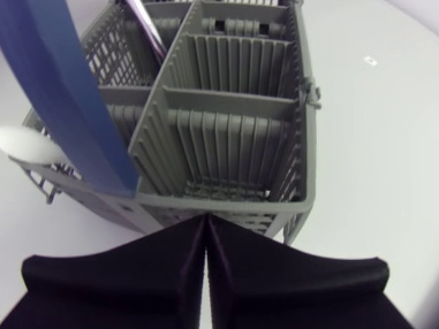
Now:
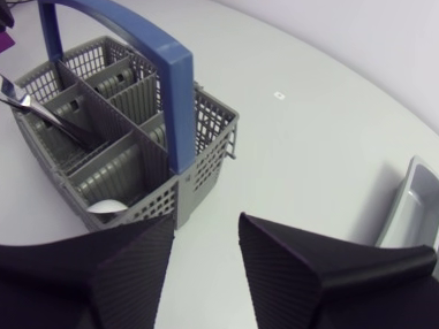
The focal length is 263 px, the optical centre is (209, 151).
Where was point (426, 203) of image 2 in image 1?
out of view
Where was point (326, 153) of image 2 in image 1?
[429, 142]
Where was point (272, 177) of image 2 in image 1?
[367, 172]
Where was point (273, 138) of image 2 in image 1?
[368, 116]
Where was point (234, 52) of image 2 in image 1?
[311, 6]
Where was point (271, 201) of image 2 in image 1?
[364, 207]
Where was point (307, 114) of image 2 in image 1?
[404, 87]
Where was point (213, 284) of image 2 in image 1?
hidden
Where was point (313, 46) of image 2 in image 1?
[398, 8]
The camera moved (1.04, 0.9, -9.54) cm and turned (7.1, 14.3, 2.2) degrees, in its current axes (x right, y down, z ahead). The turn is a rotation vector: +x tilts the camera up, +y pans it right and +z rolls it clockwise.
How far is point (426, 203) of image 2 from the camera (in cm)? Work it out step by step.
Same point in image 1: out of view, so can't triangulate
Estimated depth ≈ 31.2 cm
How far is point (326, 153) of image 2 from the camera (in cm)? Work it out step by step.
Same point in image 1: (429, 142)
Lens distortion: too large to triangulate
Estimated depth ≈ 37.3 cm
